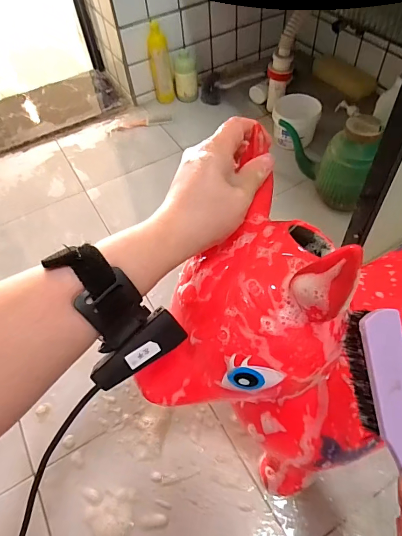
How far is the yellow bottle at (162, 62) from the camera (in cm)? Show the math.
Edges: (152, 21), (167, 103)
Actual size ≈ 25.0 cm
Apparent size = sqrt((167 - 152)^2 + (103 - 21)^2) = 83 px
Focal length ≈ 370 px
Distance from the camera = focal length * actual size / apparent size = 370 * 25.0 / 83 = 111.4 cm
